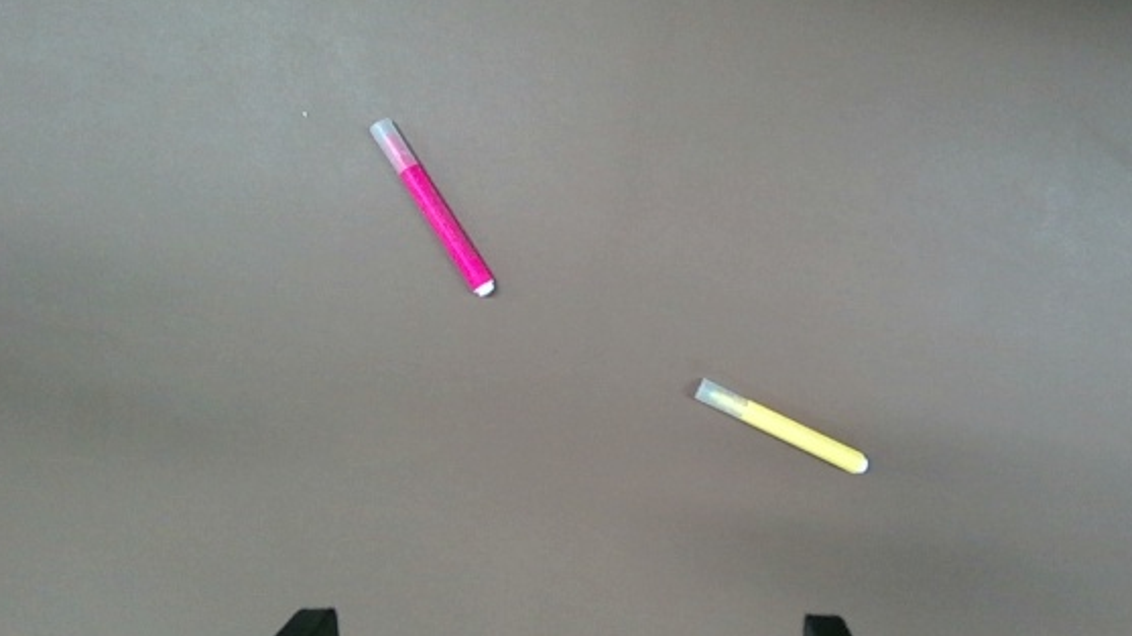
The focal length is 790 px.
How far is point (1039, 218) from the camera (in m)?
0.55
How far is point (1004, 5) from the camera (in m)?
0.52
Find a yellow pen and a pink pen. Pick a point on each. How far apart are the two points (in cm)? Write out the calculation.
Yellow pen: at (714, 395), depth ~ 55.6 cm
Pink pen: at (385, 131), depth ~ 52.5 cm
Offset in the image plane ~ 28.6 cm
Depth offset = 55.6 - 52.5 = 3.1 cm
Distance = sqrt(offset in the image plane**2 + depth offset**2) = sqrt(28.6**2 + 3.1**2) = 28.8 cm
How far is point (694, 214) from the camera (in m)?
0.54
